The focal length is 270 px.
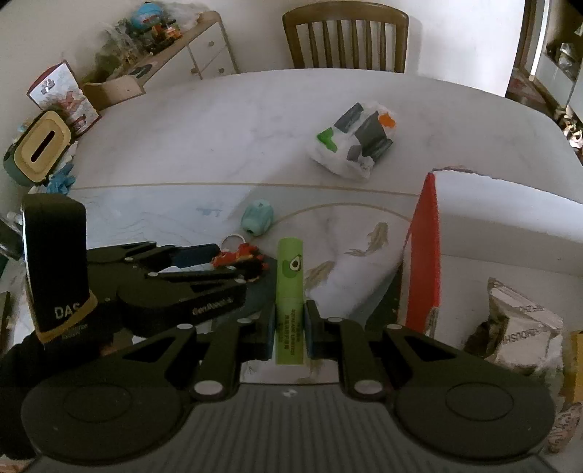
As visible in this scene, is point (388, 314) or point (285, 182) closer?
point (388, 314)

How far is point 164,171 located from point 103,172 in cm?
16.9

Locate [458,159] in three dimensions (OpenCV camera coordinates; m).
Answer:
(0.211, -0.103, 0.284)

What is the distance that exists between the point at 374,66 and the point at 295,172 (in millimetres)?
866

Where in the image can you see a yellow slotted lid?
(38, 149)

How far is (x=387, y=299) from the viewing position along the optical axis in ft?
0.734

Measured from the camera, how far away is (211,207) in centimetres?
30.9

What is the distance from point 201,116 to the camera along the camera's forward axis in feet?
1.363

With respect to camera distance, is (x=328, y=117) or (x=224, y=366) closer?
(x=224, y=366)

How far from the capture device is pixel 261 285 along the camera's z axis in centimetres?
24.4

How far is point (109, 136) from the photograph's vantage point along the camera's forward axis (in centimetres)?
47.0

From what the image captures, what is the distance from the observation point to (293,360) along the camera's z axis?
116 millimetres

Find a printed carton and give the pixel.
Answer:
(64, 95)

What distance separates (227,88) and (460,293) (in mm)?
498

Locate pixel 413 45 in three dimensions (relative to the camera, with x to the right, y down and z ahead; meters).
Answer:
(0.486, -0.780, 0.791)

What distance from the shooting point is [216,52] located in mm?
854

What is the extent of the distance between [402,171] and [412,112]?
0.130 m

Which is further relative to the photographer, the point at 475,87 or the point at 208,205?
the point at 475,87

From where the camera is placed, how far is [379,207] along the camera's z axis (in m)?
0.270
